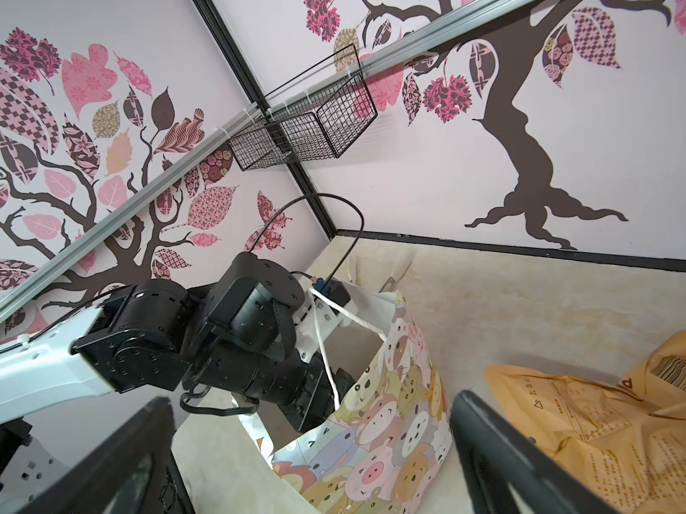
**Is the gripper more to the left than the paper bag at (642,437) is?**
Yes

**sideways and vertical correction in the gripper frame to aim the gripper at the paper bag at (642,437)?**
33 centimeters to the right, 20 centimeters down

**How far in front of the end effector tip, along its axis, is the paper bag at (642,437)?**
11 centimeters

